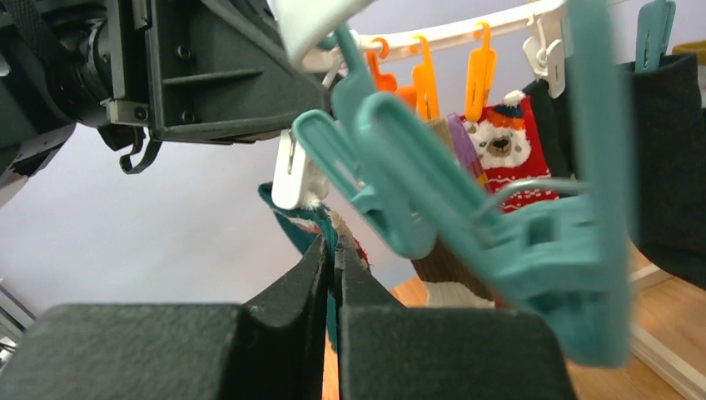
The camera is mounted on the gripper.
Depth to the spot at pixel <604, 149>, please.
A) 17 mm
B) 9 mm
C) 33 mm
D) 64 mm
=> D
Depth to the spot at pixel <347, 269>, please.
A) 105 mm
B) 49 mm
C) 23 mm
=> A
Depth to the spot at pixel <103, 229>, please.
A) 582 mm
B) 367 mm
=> A
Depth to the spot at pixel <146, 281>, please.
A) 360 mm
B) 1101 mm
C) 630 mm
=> C
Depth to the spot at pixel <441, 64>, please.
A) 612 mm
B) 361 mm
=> A
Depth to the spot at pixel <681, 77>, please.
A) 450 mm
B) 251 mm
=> B
